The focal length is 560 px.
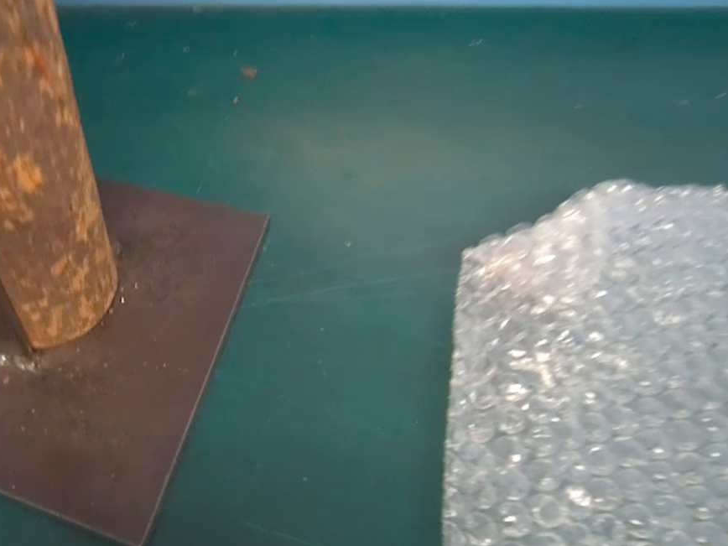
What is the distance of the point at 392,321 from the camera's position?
0.220m

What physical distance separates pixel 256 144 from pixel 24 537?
0.184m

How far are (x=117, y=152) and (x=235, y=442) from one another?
0.492ft

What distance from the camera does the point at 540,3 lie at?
382mm

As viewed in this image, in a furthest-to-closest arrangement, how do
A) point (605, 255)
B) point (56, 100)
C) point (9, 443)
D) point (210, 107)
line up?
point (210, 107)
point (605, 255)
point (9, 443)
point (56, 100)

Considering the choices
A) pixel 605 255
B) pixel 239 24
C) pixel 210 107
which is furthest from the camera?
pixel 239 24

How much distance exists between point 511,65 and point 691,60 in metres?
0.092

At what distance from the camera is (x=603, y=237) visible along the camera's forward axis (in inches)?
10.04

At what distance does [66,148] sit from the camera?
148 mm

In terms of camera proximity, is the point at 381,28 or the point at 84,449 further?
the point at 381,28

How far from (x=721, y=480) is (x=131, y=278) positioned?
0.199 metres

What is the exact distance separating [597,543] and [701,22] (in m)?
0.309

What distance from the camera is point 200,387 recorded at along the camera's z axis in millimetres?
191

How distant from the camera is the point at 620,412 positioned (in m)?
0.209

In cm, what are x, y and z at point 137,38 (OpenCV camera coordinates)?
(-13.5, -13.3, 31.1)

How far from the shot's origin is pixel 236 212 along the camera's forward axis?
0.790 feet

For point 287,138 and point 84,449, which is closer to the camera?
point 84,449

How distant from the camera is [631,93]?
32.9cm

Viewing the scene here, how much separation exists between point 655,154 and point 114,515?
27.2 cm

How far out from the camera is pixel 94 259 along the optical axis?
0.177 metres

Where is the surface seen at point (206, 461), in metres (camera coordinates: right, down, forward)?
(-0.051, 0.057, 0.176)

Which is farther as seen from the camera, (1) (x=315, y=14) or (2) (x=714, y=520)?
(1) (x=315, y=14)

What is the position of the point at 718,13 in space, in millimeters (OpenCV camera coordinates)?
(195, -143, 391)
